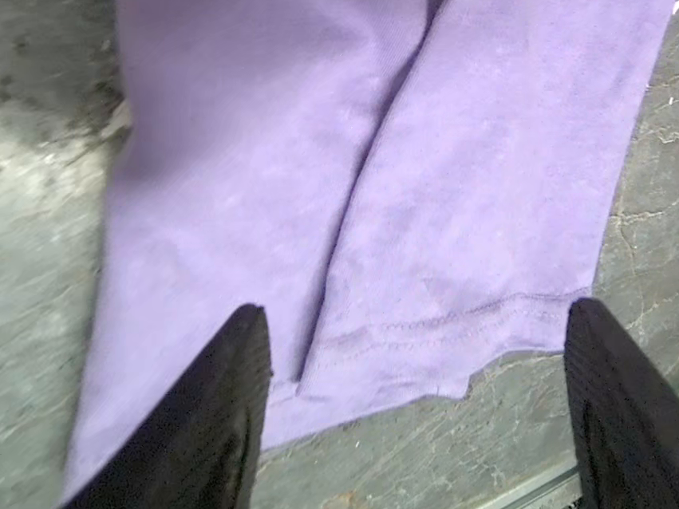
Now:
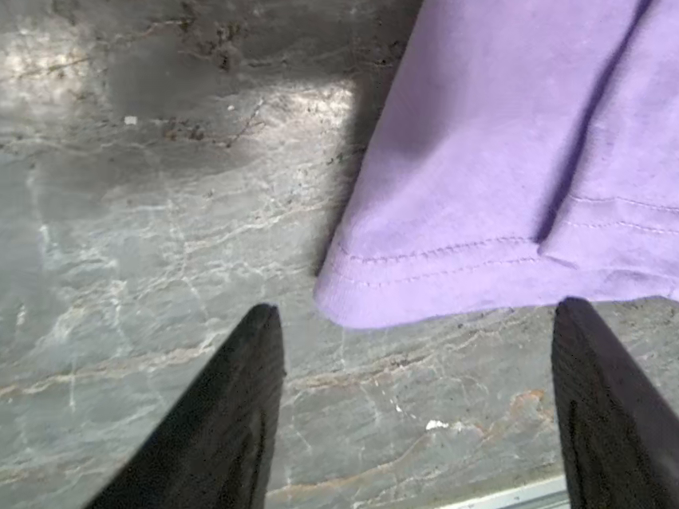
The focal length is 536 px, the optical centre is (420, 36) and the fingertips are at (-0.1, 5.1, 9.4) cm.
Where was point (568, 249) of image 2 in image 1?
[320, 386]
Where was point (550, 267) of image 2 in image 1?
[311, 402]
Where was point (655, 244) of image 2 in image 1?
[412, 356]
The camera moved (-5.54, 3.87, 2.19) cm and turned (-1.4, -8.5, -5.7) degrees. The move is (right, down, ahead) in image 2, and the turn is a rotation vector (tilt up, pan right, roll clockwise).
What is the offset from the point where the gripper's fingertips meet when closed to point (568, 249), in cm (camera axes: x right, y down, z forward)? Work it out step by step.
Same point in image 1: (320, 386)
Lens distortion: small
Corrected for the turn = (320, 386) rotated by (1.4, 8.5, 5.7) degrees = (369, 353)
Disparity in x = 369 - 568 = -199 px
Pixels from centre = 369 - 420 = -51 px
Depth = (focal length * move right - pixels from centre * move ahead) / disparity = (536 * (-5.54) - (-51) * 2.19) / (-199) = (-2969.44 - (-111.69)) / (-199) = -2857.75 / (-199) = 14.4 cm
Right of the camera ~ 4.0 cm
Down from the camera ~ 5.4 cm
From the fingertips = (right, down, depth) - fingertips = (4.0, 5.4, 14.4) - (-0.1, 5.1, 9.4) = (4.1, 0.3, 5.0) cm
Between the fingers? no
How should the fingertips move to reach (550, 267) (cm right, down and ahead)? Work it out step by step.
Same point in image 1: (311, 402)
Lens distortion: small
Corrected for the turn = (311, 402) rotated by (1.4, 8.5, 5.7) degrees = (359, 367)
Disparity in x = 359 - 550 = -191 px
Pixels from centre = 359 - 420 = -61 px
Depth = (focal length * move right - pixels from centre * move ahead) / disparity = (536 * (-5.54) - (-61) * 2.19) / (-191) = (-2969.44 - (-133.59)) / (-191) = -2835.85 / (-191) = 14.8 cm
Right of the camera ~ 3.6 cm
Down from the camera ~ 6.0 cm
From the fingertips = (right, down, depth) - fingertips = (3.6, 6.0, 14.8) - (-0.1, 5.1, 9.4) = (3.7, 0.9, 5.4) cm
Between the fingers? no
